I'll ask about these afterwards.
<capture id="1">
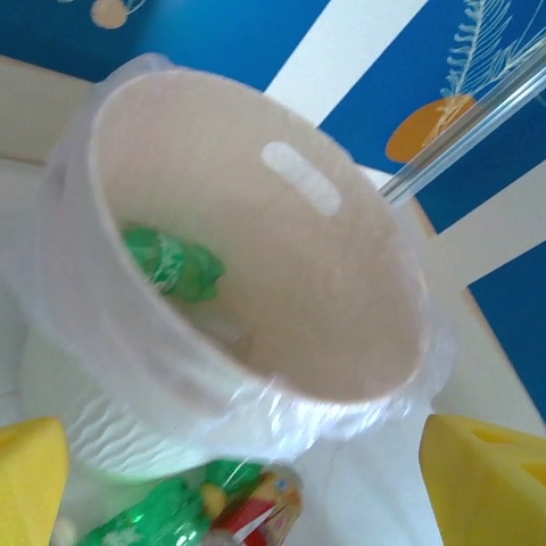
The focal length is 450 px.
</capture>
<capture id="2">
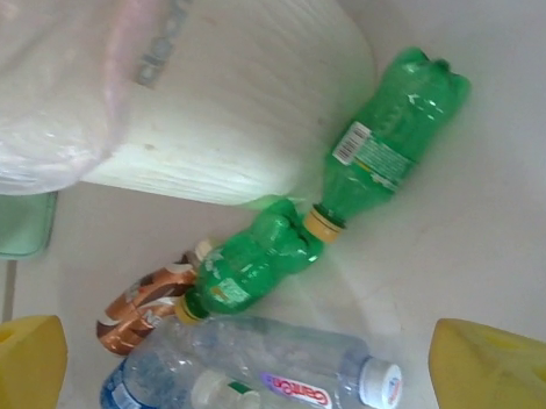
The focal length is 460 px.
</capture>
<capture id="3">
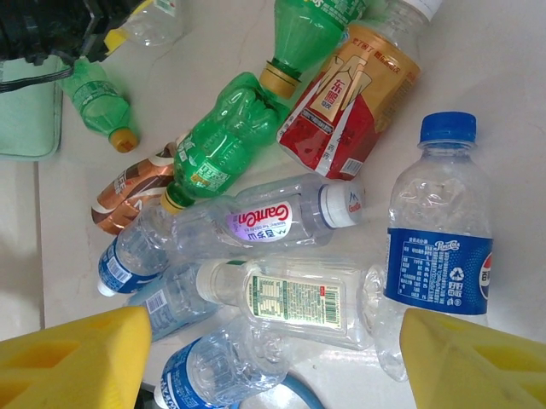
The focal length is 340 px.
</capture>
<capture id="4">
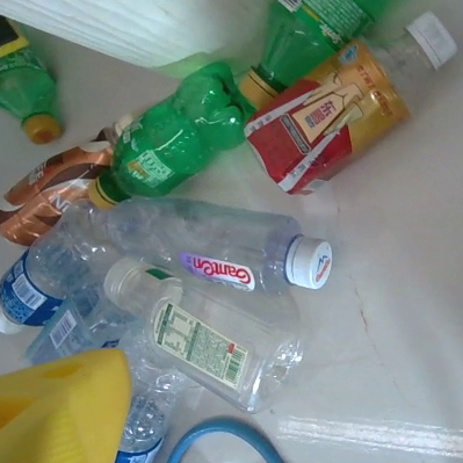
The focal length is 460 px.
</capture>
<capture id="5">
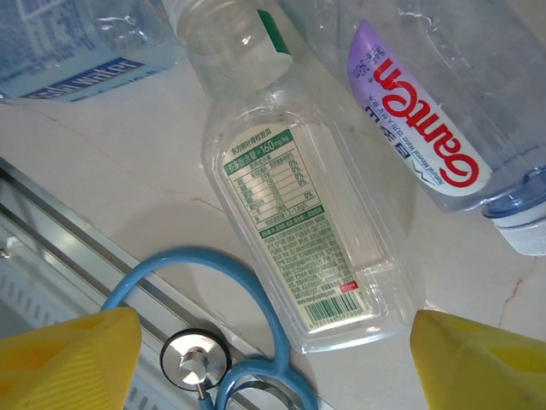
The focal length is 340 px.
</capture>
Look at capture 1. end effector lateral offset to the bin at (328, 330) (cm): 7.9 right
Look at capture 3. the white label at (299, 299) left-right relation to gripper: right
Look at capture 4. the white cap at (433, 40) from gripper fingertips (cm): 22.4
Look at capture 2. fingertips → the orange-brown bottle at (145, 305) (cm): 39.4
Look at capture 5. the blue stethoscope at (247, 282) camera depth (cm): 19.5
